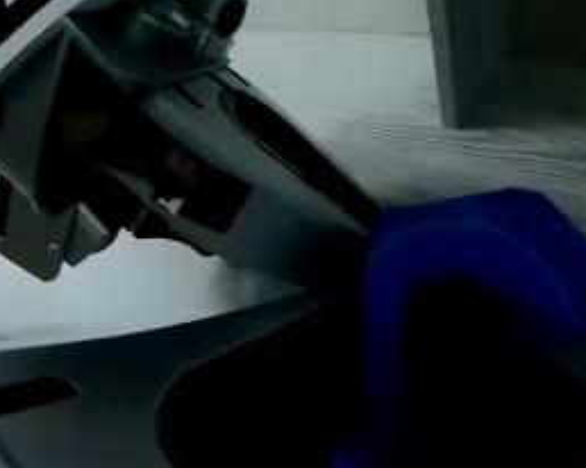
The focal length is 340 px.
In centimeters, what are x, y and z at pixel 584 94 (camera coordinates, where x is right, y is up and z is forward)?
(18.9, 7.9, 15.8)

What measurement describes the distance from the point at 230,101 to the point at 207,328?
8.0cm

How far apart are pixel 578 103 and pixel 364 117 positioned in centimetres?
15.0

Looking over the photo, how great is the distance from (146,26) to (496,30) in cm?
22.1

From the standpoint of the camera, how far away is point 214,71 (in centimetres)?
13.4

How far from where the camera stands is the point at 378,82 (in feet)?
0.830

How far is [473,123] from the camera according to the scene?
7.31 inches

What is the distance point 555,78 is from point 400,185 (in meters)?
0.145

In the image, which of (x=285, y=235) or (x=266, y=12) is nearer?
(x=285, y=235)

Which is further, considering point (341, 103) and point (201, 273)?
point (341, 103)

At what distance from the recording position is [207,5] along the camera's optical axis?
0.113 m

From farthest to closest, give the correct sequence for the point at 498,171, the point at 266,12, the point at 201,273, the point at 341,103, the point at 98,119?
the point at 266,12 → the point at 341,103 → the point at 201,273 → the point at 498,171 → the point at 98,119

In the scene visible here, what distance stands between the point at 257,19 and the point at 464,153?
418 millimetres

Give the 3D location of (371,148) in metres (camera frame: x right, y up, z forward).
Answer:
(0.048, 0.052, 0.208)

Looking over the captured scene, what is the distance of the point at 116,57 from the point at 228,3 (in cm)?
6.2

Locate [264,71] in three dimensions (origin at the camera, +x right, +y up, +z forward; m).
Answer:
(-0.037, 0.170, 0.347)

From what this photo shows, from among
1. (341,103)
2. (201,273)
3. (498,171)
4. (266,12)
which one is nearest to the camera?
(498,171)

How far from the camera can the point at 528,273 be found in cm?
8.8

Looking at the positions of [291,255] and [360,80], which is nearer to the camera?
[291,255]

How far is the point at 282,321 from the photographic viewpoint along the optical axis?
0.088 m

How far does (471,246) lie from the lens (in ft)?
0.307

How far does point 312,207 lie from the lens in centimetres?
11.1

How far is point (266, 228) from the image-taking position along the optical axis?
0.362 feet
